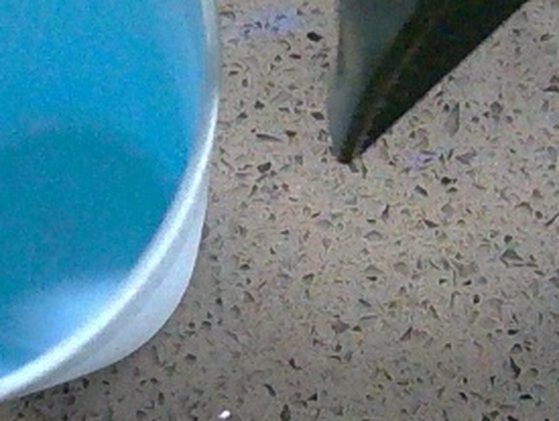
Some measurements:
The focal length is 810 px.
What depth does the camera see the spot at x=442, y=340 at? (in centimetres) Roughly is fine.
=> 16
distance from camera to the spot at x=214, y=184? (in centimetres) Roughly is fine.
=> 17
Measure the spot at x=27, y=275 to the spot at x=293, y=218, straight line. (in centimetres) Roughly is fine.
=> 6
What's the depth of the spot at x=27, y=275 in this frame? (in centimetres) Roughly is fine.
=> 16
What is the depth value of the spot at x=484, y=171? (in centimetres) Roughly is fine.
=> 17
